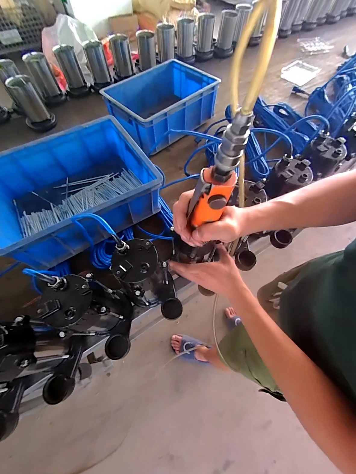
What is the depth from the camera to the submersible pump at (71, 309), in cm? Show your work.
Opposite edges: (23, 271), (130, 329)
Physical size across the line of sight ≈ 24.8 cm
Size in pixels = sqrt((130 - 23)^2 + (329 - 271)^2) = 122 px
Focal length ≈ 200 px
Distance from the camera = focal length * physical size / size in pixels = 200 * 24.8 / 122 = 40.7 cm
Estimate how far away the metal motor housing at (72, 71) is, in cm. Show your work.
Opposite edges: (63, 44), (81, 96)
Physical size across the line of sight ≈ 27.3 cm
Size in pixels = sqrt((81 - 63)^2 + (96 - 44)^2) = 55 px
Distance from the camera = focal length * physical size / size in pixels = 200 * 27.3 / 55 = 99.3 cm
